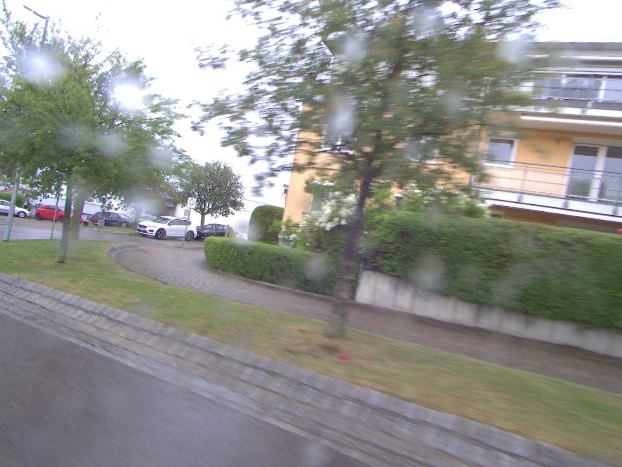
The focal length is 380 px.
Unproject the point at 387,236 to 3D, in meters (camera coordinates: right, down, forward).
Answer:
(1.88, 0.06, 9.37)

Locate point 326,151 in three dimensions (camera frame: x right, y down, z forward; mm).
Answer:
(221, -1057, 5219)

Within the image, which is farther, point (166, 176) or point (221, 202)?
point (221, 202)

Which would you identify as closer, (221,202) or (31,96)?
(31,96)

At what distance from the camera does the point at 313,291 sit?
10561 millimetres

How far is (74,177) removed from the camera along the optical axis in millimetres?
7395

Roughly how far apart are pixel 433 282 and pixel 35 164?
851 cm

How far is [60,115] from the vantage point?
7.86 metres

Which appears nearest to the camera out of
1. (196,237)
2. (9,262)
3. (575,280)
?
(575,280)

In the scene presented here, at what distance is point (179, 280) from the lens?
1046 centimetres

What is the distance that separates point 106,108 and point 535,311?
944 cm

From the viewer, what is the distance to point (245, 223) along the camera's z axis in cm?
5895

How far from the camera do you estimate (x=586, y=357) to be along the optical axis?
6.85 metres

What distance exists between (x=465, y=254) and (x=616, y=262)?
2.63 m

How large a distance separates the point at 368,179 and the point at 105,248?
38.9 feet

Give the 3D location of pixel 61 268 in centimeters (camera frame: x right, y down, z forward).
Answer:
(-558, 76, 888)

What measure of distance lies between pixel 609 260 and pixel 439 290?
10.5 feet

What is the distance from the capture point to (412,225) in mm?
8942

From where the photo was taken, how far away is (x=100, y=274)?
343 inches

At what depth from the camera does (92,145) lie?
25.9 ft

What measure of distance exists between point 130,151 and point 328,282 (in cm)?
545

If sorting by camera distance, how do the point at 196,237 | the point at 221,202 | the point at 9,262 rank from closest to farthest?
the point at 9,262 → the point at 196,237 → the point at 221,202

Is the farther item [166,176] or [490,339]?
[166,176]
